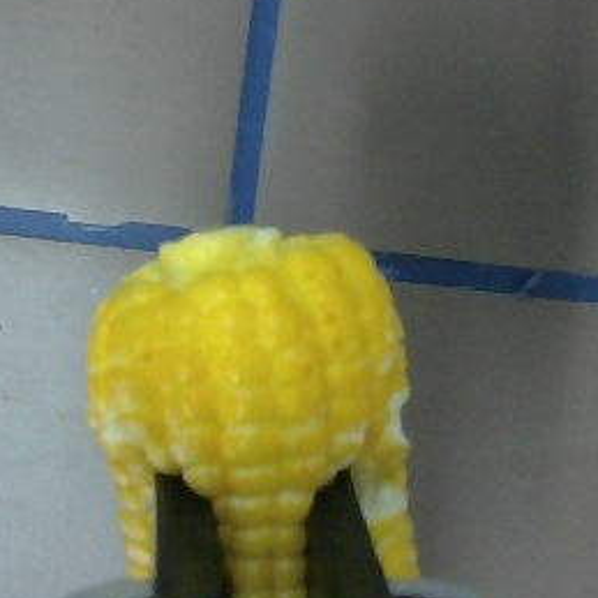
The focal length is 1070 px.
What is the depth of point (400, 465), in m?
0.17
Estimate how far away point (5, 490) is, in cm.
42.3
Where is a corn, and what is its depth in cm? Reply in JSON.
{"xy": [245, 352], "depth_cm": 15.2}
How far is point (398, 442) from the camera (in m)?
0.17
